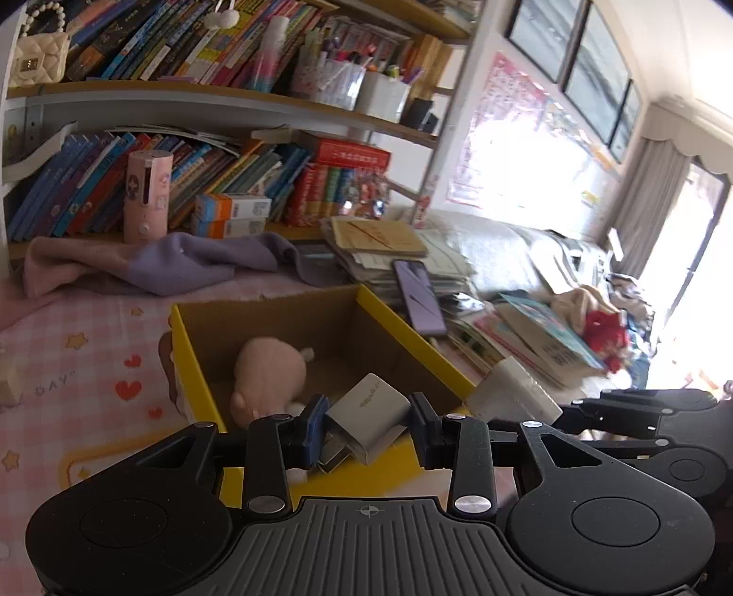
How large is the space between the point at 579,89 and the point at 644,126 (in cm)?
190.3

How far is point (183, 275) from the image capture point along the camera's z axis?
0.507 meters

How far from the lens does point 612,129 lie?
1.957 metres

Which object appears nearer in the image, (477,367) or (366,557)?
(366,557)

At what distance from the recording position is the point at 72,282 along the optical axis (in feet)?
1.421

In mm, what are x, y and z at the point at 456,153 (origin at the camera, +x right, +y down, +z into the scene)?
(350, -573, 1277)

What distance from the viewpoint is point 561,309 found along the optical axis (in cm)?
152.7

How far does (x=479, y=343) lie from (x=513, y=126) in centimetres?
124.3

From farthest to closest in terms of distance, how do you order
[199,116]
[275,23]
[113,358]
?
1. [199,116]
2. [275,23]
3. [113,358]

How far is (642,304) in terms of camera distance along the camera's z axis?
2272mm

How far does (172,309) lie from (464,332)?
0.483m

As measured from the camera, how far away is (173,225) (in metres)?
0.610

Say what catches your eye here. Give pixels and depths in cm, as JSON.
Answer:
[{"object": "smaller white adapter", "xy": [370, 406], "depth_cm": 13.3}]

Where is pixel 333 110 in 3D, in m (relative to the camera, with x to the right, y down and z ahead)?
(-0.065, -0.362, 0.610)

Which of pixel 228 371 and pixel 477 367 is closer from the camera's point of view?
pixel 228 371

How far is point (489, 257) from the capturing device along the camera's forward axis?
50.98 inches

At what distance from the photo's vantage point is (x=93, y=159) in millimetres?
452

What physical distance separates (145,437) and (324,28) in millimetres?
715
